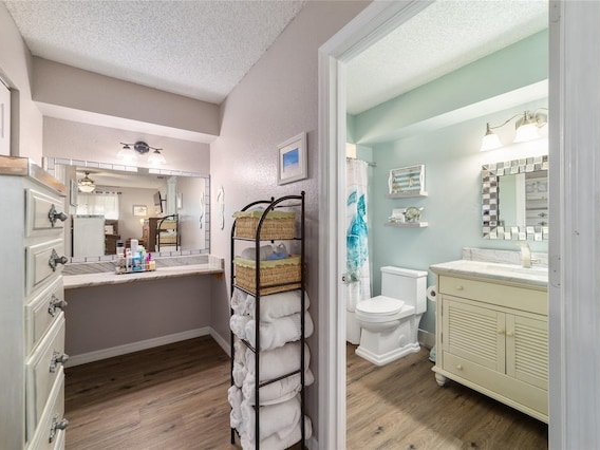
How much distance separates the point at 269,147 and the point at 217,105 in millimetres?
1360

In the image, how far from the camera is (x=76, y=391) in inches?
78.5

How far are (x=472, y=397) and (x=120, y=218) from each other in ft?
11.0

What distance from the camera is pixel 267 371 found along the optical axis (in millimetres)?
1349

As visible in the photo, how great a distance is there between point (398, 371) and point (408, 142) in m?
2.22

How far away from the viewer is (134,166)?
8.81ft

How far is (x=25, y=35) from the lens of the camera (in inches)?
70.4

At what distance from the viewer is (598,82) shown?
2.02 ft

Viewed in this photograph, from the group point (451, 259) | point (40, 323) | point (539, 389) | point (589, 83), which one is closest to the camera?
point (589, 83)

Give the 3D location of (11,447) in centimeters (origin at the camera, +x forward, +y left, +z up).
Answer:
(69, 75, -57)

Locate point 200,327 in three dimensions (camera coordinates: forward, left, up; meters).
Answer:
(2.96, 1.11, -1.14)

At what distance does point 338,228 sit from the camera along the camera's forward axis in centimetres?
136

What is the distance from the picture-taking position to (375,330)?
2314mm

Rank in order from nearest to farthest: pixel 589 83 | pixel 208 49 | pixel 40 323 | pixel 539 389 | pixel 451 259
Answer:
pixel 589 83, pixel 40 323, pixel 539 389, pixel 208 49, pixel 451 259

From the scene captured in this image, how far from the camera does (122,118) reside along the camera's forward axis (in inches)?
93.0

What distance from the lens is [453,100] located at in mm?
2164

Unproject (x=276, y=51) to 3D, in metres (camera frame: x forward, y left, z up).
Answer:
(1.82, 0.16, 1.19)

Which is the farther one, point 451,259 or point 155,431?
point 451,259

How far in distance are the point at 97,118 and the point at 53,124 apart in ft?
1.19

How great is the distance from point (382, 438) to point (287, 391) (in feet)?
2.15

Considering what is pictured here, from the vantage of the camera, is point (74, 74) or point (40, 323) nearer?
point (40, 323)

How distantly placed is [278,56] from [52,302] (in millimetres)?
1812

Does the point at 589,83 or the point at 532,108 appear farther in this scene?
the point at 532,108
